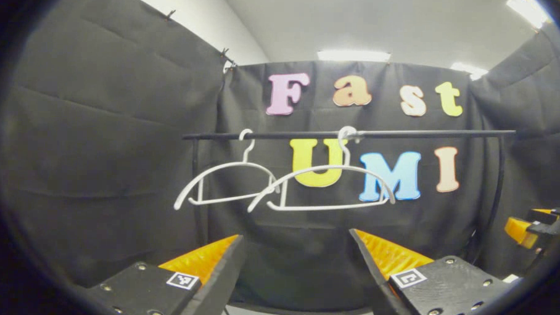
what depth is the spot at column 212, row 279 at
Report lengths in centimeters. ~7.8 cm.
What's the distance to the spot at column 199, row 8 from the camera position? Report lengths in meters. ~0.883 m.
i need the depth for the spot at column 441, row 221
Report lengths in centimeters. ~47.2 cm.
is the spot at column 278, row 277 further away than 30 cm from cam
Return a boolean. True
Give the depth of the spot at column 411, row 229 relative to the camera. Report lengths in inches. ~19.4 in.
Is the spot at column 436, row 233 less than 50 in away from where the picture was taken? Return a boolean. True
